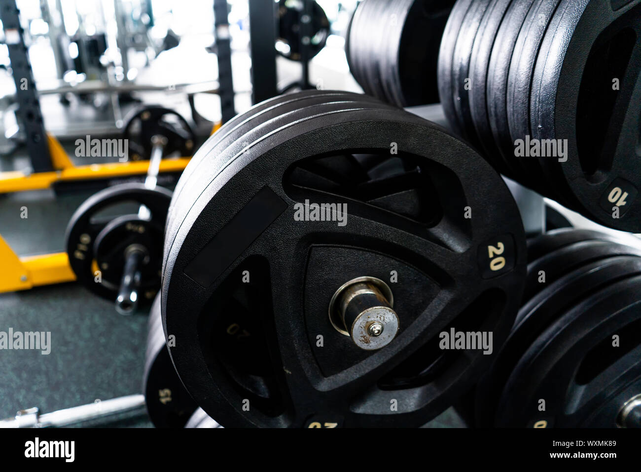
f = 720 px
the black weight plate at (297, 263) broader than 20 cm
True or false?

True.

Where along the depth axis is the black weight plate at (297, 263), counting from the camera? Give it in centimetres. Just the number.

84.8

